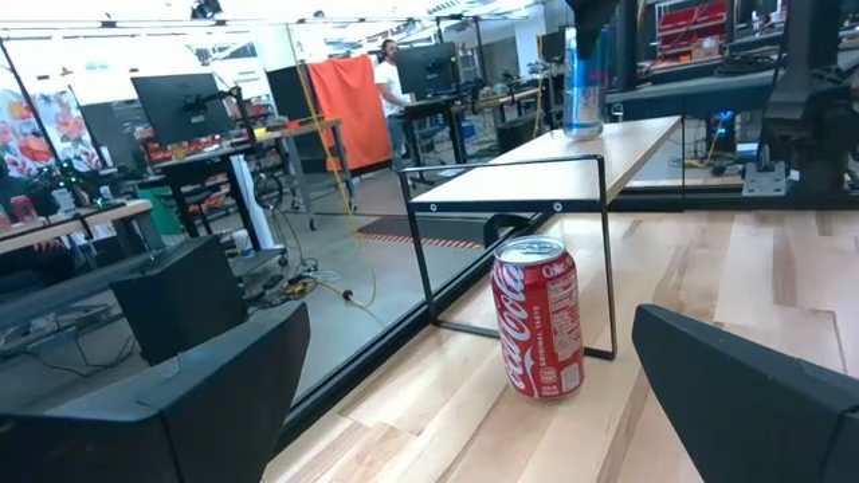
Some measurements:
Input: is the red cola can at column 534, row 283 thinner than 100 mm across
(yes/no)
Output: yes
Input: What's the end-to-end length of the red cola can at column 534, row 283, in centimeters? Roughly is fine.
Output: 13 cm
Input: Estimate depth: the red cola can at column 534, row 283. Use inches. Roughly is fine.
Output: 12 in
